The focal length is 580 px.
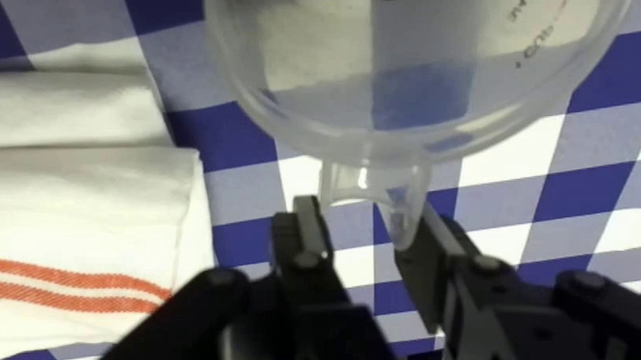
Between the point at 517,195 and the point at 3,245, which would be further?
the point at 517,195

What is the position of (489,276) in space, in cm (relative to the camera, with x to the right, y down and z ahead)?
(3.6, 2.1, 13.2)

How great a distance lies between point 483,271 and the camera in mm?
134

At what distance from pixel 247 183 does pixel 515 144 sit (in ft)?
0.42

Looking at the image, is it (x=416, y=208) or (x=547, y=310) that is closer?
(x=547, y=310)

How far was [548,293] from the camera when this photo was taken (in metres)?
0.14

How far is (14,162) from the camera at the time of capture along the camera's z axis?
20.9cm

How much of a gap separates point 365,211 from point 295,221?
0.15 meters

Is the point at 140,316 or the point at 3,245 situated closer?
the point at 3,245

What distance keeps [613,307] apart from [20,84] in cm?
19.5

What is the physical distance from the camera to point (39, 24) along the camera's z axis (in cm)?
19.6

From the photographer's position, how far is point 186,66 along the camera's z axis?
22.0 centimetres

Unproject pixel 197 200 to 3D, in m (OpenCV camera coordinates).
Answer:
(-0.056, 0.009, 0.258)

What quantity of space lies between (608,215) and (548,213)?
3.7 centimetres

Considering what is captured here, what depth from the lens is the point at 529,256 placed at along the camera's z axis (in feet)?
1.19

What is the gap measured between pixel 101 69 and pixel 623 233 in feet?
0.99

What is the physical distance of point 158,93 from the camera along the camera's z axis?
0.743 ft

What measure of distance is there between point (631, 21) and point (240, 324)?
8.24 inches

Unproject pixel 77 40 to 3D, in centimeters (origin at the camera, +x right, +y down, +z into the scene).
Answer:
(-8.9, -5.1, 20.3)

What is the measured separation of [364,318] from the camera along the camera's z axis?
10.4 centimetres

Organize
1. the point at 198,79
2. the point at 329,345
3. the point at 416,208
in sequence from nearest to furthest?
the point at 329,345
the point at 416,208
the point at 198,79

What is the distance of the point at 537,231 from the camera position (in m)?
0.34

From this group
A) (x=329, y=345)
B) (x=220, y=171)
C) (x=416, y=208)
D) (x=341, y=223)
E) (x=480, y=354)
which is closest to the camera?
(x=329, y=345)
